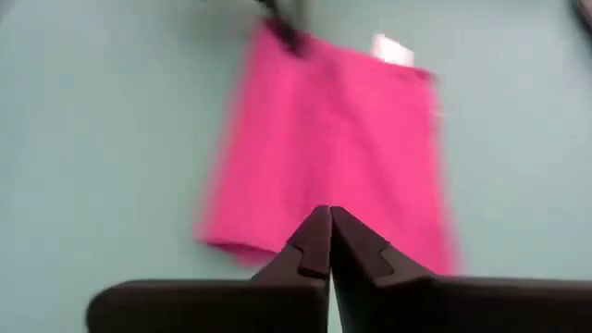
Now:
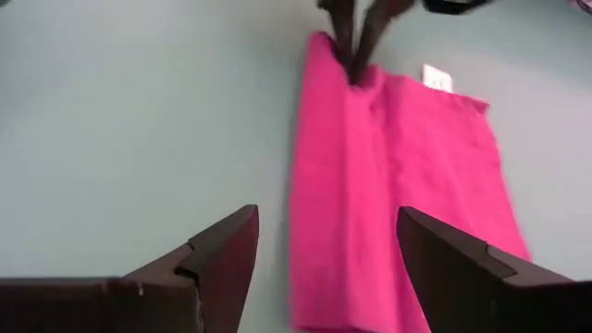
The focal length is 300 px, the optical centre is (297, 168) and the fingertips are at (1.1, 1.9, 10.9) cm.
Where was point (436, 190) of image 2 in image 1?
[361, 149]
